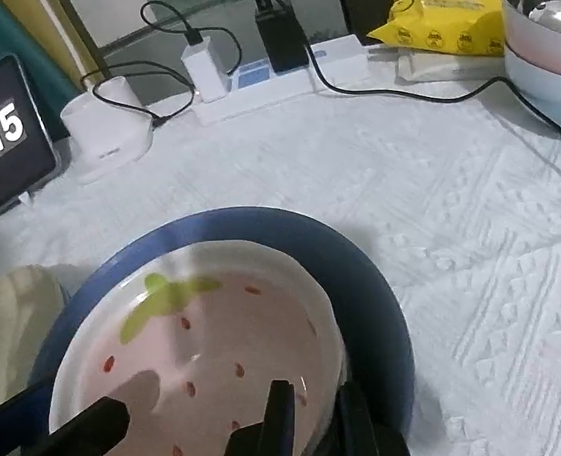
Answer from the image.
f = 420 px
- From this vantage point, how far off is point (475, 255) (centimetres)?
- ~22.8 cm.
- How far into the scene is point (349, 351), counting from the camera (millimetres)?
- ~128 mm.
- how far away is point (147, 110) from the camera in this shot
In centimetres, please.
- ~45.4 cm.
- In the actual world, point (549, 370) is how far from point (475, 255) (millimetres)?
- ~82 mm.
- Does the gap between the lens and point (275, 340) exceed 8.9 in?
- No.
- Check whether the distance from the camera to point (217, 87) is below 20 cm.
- No.
